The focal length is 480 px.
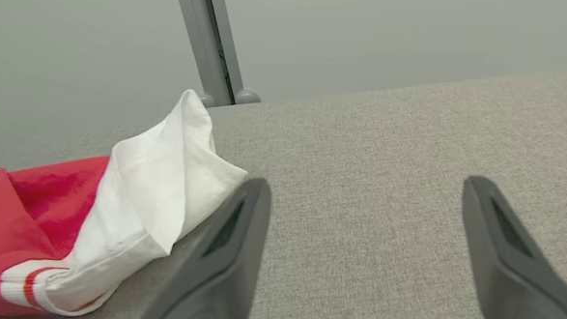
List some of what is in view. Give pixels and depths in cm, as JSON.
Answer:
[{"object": "sleeve", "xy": [154, 196], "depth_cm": 25.9}]

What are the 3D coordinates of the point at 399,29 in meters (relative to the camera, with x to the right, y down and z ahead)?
(0.183, -0.207, 0.738)

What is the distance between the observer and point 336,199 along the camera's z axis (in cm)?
29.9

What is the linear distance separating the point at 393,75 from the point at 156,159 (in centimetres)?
58.0

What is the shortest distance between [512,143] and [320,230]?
0.160 meters

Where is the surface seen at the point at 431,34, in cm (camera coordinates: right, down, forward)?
(23.6, -20.1, 73.9)

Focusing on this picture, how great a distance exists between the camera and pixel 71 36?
77.0 cm

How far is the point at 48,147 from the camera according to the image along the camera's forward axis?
433 mm

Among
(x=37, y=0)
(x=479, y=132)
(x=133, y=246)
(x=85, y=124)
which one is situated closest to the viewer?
(x=133, y=246)

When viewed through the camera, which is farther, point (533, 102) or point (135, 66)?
point (135, 66)

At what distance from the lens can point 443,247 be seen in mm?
250

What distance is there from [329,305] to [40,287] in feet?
0.404

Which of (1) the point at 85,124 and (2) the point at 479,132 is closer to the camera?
(2) the point at 479,132

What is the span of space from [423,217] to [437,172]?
0.047m

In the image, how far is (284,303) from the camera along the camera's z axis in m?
0.238

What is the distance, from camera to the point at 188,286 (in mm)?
81

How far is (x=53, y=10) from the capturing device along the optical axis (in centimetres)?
74.7

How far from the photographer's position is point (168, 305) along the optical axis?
0.078 meters
